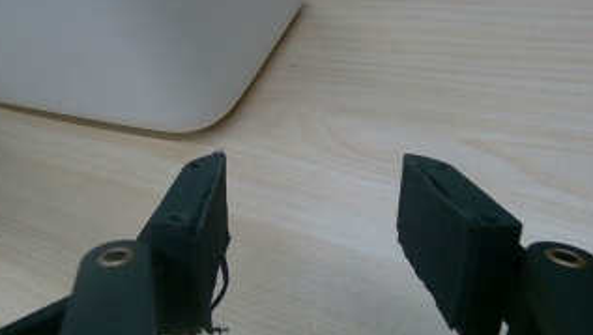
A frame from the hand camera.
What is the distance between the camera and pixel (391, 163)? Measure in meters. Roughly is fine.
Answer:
0.19 meters
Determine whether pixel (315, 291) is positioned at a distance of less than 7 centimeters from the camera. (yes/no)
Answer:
No
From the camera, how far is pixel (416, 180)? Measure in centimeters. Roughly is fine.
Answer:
9 centimeters
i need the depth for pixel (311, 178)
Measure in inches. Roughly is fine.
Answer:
8 inches
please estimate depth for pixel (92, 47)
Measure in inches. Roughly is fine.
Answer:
7 inches
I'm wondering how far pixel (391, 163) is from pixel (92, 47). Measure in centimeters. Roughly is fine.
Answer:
15 centimeters
